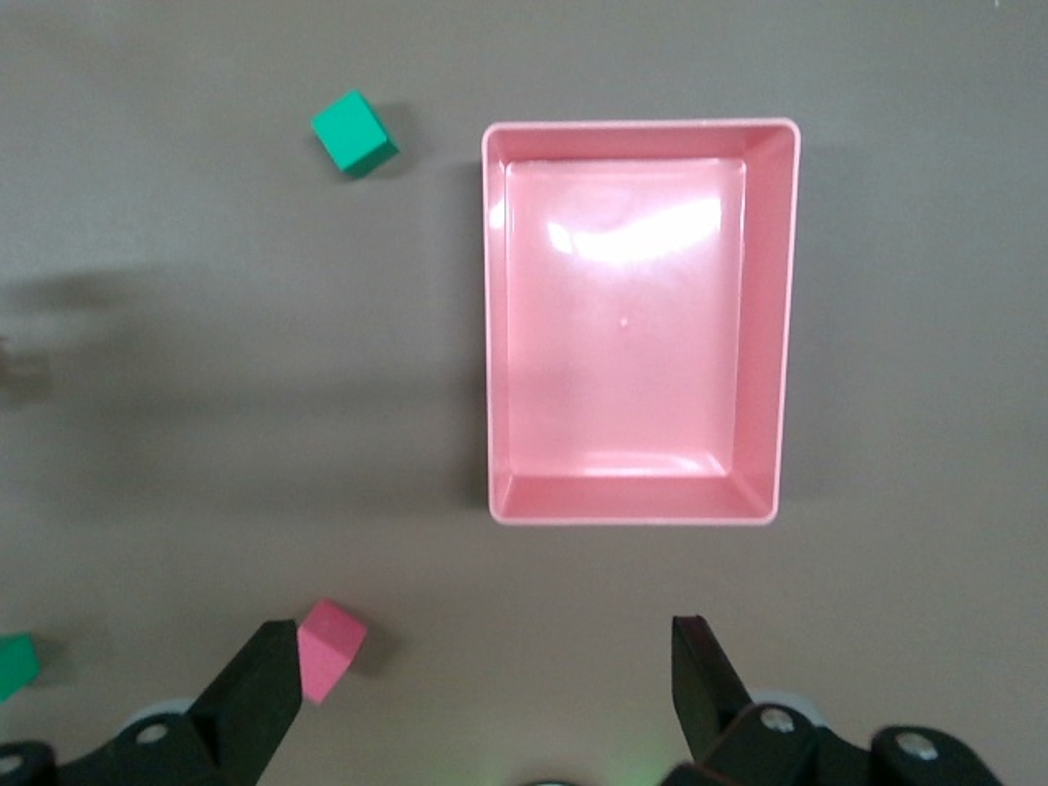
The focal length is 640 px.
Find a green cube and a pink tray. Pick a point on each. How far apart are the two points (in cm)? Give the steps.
Green cube: at (357, 143), depth ≈ 53.1 cm
Pink tray: at (639, 238), depth ≈ 58.2 cm
Offset across the image ≈ 25.5 cm
Depth offset = 58.2 − 53.1 = 5.1 cm
Straight-line distance = √(offset across the image² + depth offset²) = √(25.5² + 5.1²) = 26.0 cm
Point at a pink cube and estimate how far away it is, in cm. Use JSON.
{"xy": [329, 634], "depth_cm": 62.6}
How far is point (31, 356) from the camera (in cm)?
62.6
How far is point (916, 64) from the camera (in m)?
0.544
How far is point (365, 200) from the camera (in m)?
0.586
